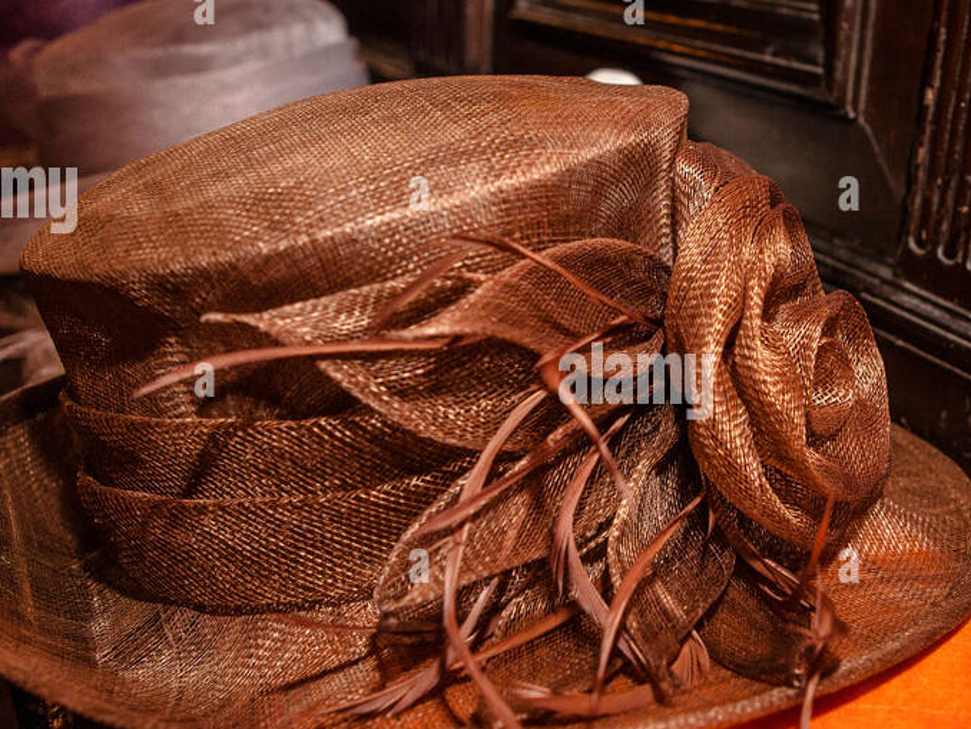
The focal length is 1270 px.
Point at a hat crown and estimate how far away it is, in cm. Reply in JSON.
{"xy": [340, 211], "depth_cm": 38.4}
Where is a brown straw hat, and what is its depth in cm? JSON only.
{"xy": [441, 443], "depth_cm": 39.9}
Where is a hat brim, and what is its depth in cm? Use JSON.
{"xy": [298, 655], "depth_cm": 41.9}
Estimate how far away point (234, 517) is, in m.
0.409
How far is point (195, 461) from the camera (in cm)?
40.7
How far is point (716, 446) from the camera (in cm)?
40.2
